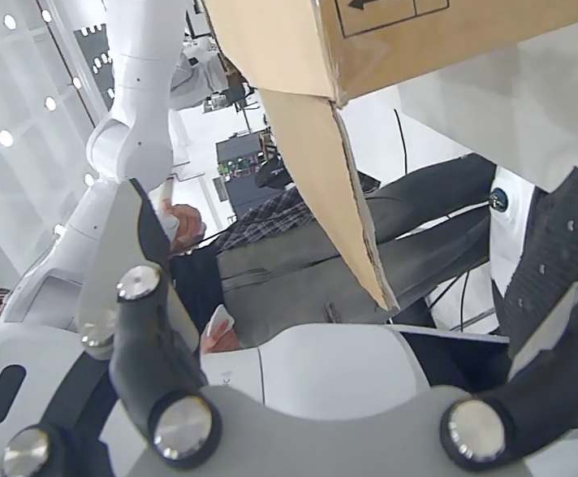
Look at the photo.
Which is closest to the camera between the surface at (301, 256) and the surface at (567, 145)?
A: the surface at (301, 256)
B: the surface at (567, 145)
B
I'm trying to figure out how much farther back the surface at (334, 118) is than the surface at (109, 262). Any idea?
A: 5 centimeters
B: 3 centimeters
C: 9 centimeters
A
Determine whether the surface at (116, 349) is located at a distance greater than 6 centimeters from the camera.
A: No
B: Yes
B
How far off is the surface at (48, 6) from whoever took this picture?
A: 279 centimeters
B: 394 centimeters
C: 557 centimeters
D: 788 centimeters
C
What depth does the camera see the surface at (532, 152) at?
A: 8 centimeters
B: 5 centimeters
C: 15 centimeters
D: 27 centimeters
D
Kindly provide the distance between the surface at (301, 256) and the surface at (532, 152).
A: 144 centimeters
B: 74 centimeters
B
